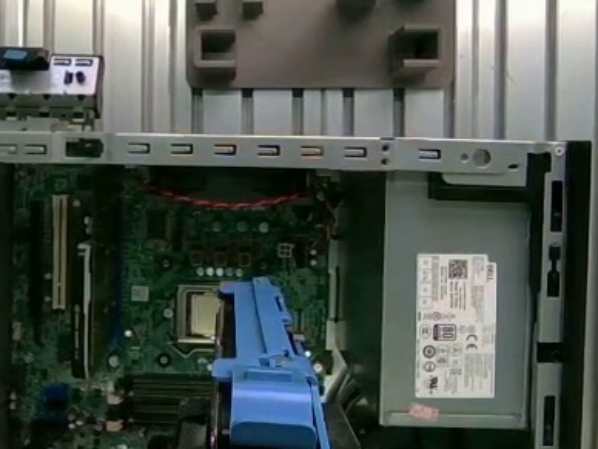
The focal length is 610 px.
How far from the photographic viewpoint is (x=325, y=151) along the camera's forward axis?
1.024 ft

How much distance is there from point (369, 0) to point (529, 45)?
0.138 metres

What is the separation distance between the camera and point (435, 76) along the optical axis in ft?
1.589

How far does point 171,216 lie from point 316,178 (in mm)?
114

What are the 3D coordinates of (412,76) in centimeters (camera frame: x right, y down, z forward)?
(8.6, -11.5, 47.7)

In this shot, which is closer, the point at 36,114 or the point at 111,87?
the point at 36,114

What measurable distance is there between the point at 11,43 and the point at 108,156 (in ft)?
0.745

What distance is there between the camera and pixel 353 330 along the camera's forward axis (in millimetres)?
430

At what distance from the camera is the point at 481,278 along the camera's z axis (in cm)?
34.1

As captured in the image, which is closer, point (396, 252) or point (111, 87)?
point (396, 252)

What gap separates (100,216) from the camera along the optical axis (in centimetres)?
40.5

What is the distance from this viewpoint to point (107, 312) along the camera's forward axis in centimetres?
41.4

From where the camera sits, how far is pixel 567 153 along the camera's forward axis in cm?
32.9

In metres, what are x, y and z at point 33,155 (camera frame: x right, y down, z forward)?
(-0.136, -0.035, 0.298)

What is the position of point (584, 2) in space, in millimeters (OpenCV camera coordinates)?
(225, -176, 498)

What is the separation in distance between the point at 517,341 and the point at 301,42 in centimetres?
26.3

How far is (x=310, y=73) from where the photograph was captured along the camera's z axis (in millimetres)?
472

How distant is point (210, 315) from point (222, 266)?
0.039 meters

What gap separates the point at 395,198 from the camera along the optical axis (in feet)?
1.095

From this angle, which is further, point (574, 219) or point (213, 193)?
point (213, 193)

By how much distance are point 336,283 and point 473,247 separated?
0.519 ft
